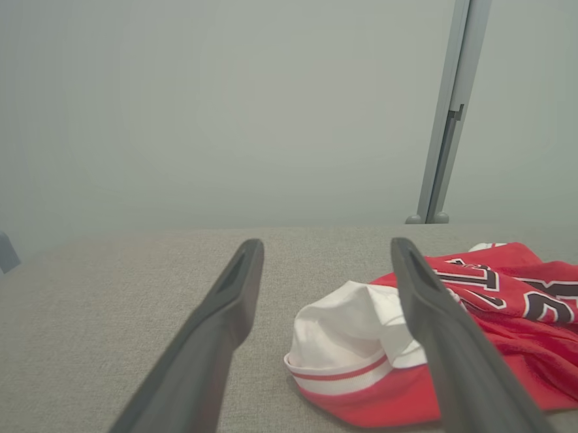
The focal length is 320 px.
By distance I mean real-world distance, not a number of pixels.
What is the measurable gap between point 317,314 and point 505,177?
2.442 feet

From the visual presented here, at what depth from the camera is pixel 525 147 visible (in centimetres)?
68.8

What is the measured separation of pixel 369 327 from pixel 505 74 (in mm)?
705

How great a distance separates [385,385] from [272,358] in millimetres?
97

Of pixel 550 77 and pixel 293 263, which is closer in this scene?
pixel 293 263

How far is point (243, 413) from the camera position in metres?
0.220

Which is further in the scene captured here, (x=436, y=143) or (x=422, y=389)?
(x=436, y=143)

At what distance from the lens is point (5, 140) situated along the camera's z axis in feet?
2.220

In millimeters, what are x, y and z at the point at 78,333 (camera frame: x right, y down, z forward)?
(-186, 104, 301)

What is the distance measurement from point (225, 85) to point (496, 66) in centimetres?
56.0

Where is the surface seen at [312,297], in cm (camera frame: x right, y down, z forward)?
(2.4, 8.2, 31.7)

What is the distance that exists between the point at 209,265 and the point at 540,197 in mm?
831

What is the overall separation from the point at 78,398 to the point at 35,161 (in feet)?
2.054

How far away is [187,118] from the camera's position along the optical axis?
66.6 centimetres

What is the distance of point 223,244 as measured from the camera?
430 mm

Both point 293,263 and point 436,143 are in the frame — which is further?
point 436,143

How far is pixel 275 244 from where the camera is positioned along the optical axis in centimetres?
42.6

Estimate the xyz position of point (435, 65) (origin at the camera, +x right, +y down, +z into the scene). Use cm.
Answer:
(29.8, -31.1, 62.1)

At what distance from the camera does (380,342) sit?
191 millimetres

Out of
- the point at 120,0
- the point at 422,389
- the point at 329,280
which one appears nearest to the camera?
the point at 422,389

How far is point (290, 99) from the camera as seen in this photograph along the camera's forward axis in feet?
2.138

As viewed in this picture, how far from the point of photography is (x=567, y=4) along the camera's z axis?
0.558m

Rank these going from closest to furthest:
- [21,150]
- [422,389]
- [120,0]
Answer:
[422,389] < [120,0] < [21,150]
